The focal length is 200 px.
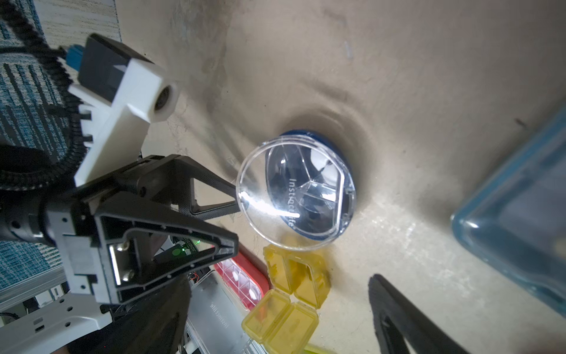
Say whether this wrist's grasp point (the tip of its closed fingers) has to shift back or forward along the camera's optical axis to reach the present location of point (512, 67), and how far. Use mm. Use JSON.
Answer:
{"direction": "back", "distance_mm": 20}

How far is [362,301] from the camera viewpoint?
154mm

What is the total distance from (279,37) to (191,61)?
0.136 m

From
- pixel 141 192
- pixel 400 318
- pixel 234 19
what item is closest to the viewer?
pixel 400 318

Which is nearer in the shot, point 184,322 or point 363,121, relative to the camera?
point 184,322

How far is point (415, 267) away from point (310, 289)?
0.276ft

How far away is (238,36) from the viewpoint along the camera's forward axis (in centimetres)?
16.8

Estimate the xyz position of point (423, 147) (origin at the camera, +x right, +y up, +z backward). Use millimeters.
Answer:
(73, 13, -101)

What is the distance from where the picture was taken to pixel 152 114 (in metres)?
0.125

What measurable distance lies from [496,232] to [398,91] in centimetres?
7.0

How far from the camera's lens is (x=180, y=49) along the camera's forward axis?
23.8cm

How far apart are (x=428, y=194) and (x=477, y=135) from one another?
33 mm

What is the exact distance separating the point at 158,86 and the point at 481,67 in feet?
0.524

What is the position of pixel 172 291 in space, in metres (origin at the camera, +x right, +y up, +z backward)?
(-0.044, -0.045, -0.082)

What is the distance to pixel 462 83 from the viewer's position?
0.086 metres

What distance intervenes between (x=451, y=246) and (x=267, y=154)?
11.7 cm

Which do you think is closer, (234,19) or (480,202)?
(480,202)

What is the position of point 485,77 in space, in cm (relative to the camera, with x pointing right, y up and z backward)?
(8.4, 3.7, -8.1)

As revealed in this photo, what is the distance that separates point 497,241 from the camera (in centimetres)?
7.9

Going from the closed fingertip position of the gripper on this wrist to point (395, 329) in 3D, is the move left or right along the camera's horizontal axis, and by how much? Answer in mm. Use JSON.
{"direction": "right", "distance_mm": 46}

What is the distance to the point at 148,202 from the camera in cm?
12.4

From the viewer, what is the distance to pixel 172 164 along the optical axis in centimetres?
17.9

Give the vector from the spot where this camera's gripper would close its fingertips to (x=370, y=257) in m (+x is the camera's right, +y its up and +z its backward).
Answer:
(0.063, -0.003, -0.044)

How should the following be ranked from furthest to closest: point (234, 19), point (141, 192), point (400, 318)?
1. point (234, 19)
2. point (141, 192)
3. point (400, 318)

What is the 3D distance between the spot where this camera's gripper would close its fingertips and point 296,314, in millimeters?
89

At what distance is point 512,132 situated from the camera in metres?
0.080

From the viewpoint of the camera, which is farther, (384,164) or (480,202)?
(384,164)
